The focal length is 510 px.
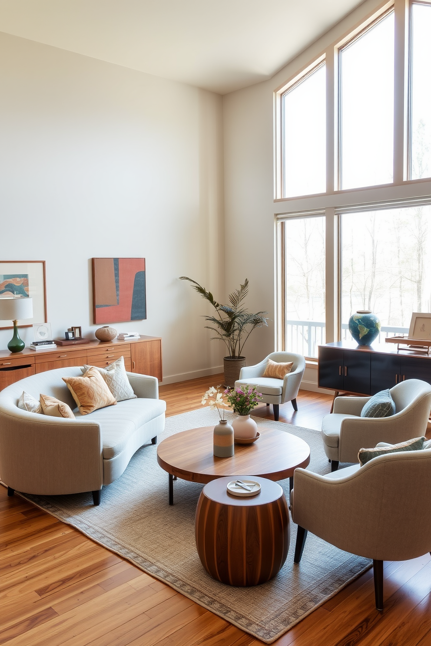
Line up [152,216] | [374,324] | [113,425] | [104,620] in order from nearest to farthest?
[104,620] → [113,425] → [374,324] → [152,216]

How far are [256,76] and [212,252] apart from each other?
2.64 meters

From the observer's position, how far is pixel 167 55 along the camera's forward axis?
661cm

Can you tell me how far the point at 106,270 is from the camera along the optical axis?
6.65 metres

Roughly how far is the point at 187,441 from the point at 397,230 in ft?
12.7

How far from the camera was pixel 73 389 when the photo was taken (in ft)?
14.5

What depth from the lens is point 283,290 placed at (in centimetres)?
756

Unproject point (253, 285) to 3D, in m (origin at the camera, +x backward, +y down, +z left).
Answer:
(-7.84, -0.58, -0.58)

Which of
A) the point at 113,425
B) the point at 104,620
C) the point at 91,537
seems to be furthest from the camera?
the point at 113,425

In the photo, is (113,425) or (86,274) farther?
(86,274)

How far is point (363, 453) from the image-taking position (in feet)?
8.78

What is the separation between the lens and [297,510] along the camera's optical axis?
2826 mm

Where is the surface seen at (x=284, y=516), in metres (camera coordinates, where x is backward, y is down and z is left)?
(-2.70, 1.03, -0.37)

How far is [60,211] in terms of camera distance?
621 centimetres

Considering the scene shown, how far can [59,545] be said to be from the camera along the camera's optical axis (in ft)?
10.4

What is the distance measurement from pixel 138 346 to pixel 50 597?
3.96 metres

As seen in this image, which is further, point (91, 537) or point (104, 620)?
point (91, 537)

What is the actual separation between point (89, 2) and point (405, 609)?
6024 mm

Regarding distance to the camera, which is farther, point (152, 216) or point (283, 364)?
point (152, 216)

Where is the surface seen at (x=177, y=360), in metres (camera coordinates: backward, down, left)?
(-7.71, 0.57, 0.58)

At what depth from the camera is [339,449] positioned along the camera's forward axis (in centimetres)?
391

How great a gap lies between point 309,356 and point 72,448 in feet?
14.7

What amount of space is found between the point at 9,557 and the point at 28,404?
111 centimetres
